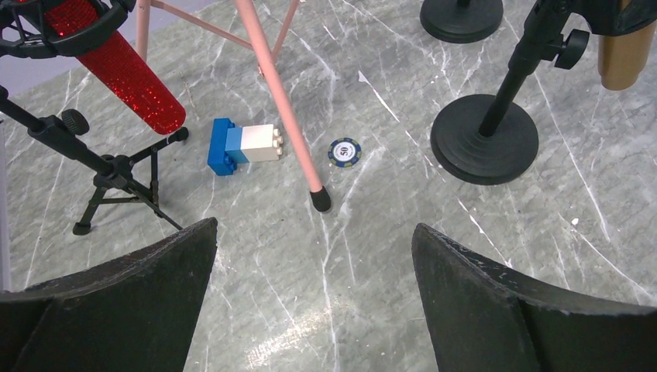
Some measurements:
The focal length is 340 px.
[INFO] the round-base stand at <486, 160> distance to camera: 14.1 in
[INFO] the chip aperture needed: 1.6 in
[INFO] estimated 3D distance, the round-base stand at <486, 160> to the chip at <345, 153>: 6.2 in
